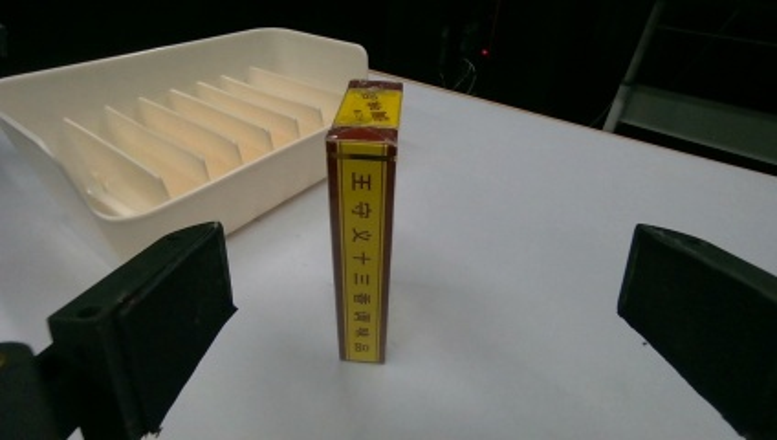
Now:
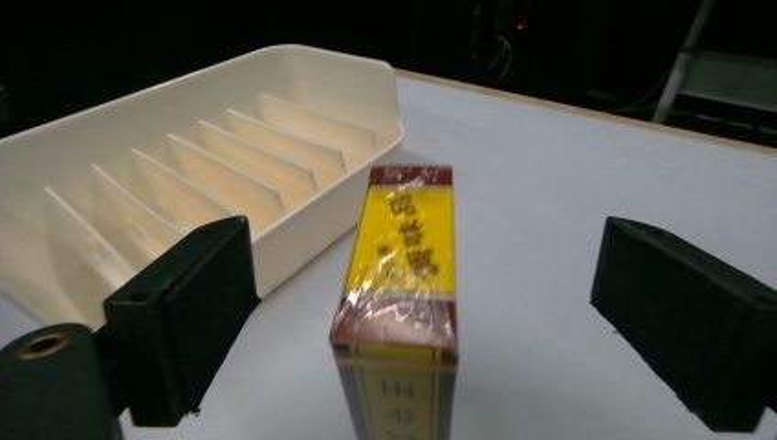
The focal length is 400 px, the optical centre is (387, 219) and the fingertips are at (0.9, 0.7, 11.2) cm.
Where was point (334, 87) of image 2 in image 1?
[315, 65]
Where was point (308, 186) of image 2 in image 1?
[292, 133]
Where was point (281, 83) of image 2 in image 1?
[269, 59]
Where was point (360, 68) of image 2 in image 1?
[339, 50]
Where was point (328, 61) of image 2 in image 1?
[312, 43]
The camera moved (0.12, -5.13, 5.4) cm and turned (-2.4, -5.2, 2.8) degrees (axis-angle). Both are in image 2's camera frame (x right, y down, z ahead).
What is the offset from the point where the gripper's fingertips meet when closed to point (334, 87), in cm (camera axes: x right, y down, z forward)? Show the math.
Same point in image 1: (315, 65)
Lens distortion: small
With the camera's turn undone = (315, 65) rotated by (2.4, 5.2, -2.8) degrees = (343, 50)
Parallax in y = 50 − 87 = -37 px
Pixels from centre = 50 − 219 = -169 px
Depth = (focal length × move down − pixels from centre × move ahead) ÷ parallax = (400 × (-5.13) − (-169) × 5.4) ÷ (-37) = (-2052 − (-912.6)) ÷ (-37) = -1139.4 ÷ (-37) = 30.8 cm
Right of the camera = (x − centre x) × depth ÷ focal length = (334 − 387) × 30.8 ÷ 400 = -4.1 cm
Down from the camera = (y − centre y) × depth ÷ focal length = (87 − 219) × 30.8 ÷ 400 = -10.2 cm
From the fingertips = (right, down, depth) − fingertips = (-4.1, -10.2, 30.8) − (0.9, 0.7, 11.2) = (-5.0, -10.9, 19.6) cm
Between the fingers? no
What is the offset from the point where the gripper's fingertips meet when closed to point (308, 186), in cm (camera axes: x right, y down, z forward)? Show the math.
Same point in image 1: (292, 133)
Lens distortion: small
With the camera's turn undone = (292, 133) rotated by (2.4, 5.2, -2.8) degrees = (324, 121)
Parallax in y = 121 − 186 = -65 px
Pixels from centre = 121 − 219 = -98 px
Depth = (focal length × move down − pixels from centre × move ahead) ÷ parallax = (400 × (-5.13) − (-98) × 5.4) ÷ (-65) = (-2052 − (-529.2)) ÷ (-65) = -1522.8 ÷ (-65) = 23.4 cm
Right of the camera = (x − centre x) × depth ÷ focal length = (308 − 387) × 23.4 ÷ 400 = -4.6 cm
Down from the camera = (y − centre y) × depth ÷ focal length = (186 − 219) × 23.4 ÷ 400 = -1.9 cm
From the fingertips = (right, down, depth) − fingertips = (-4.6, -1.9, 23.4) − (0.9, 0.7, 11.2) = (-5.5, -2.6, 12.2) cm
Between the fingers? no
